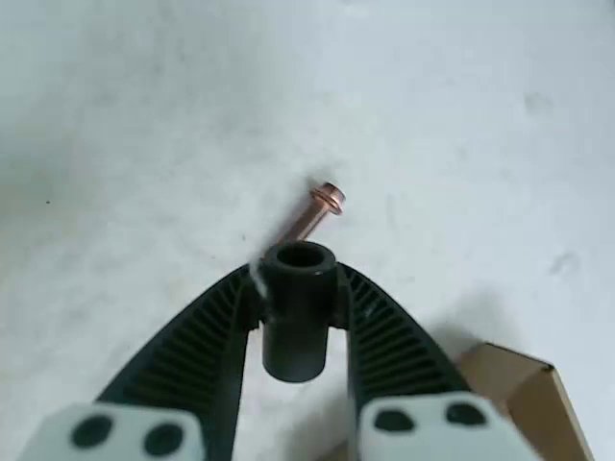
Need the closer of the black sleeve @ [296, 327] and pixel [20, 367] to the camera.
black sleeve @ [296, 327]
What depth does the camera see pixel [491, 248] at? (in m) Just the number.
0.301
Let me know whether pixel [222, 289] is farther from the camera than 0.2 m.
Nope.
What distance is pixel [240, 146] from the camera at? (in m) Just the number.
0.221
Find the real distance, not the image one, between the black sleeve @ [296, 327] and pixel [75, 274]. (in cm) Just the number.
12.1
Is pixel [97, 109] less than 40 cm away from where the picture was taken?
Yep.
